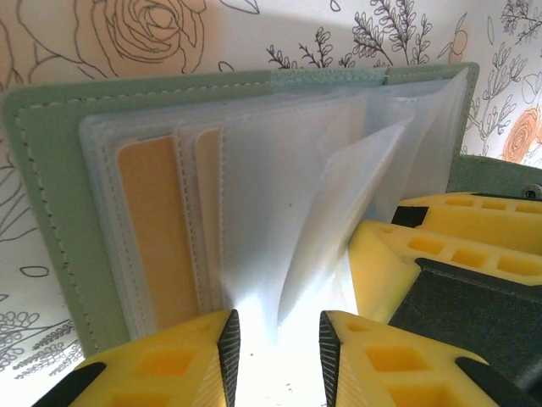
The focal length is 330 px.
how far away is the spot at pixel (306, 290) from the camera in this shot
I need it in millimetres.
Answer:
approx. 129 millimetres
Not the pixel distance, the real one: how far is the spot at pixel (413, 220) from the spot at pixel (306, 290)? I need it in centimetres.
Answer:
approx. 5.2 centimetres
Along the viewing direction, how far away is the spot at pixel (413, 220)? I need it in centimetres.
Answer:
approx. 13.4 centimetres
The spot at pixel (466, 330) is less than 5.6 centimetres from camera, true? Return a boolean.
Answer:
false
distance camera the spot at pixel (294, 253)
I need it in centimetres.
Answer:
approx. 12.0 centimetres
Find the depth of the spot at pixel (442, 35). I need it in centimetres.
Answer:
approx. 12.2 centimetres
